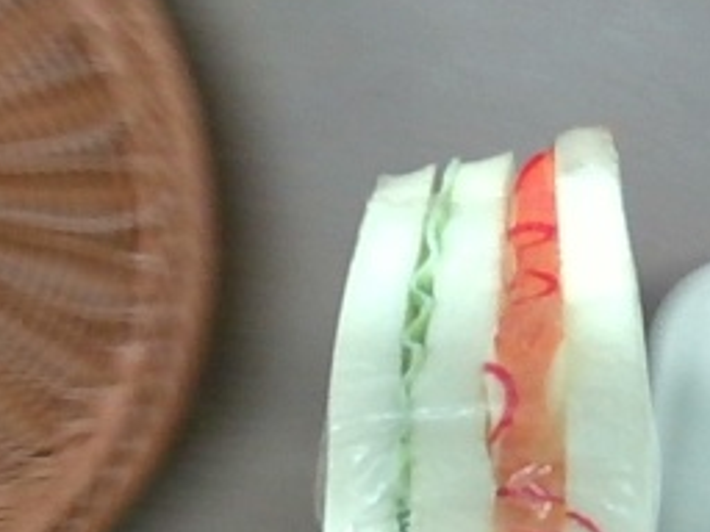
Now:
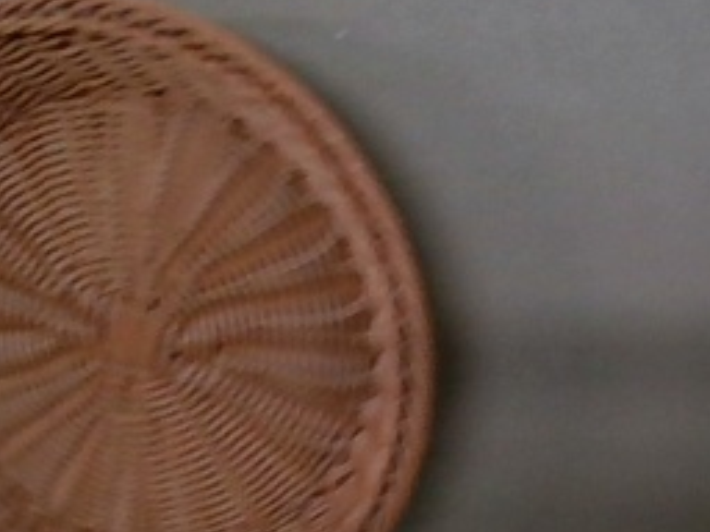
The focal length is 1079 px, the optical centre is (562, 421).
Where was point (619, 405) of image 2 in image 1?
hidden
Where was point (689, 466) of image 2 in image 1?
hidden
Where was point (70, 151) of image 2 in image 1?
out of view
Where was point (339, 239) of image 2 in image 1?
[122, 126]
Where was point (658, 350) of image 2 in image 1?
hidden
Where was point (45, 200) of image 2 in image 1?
out of view
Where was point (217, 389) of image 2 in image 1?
out of view
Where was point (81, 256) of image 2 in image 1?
out of view
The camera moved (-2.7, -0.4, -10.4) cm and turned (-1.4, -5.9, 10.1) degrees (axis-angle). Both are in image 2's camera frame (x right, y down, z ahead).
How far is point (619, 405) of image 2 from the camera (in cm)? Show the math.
Same point in image 1: hidden, so can't triangulate
Estimated depth ≈ 49.5 cm
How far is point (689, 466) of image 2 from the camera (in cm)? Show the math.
Same point in image 1: hidden, so can't triangulate
Estimated depth ≈ 49.9 cm
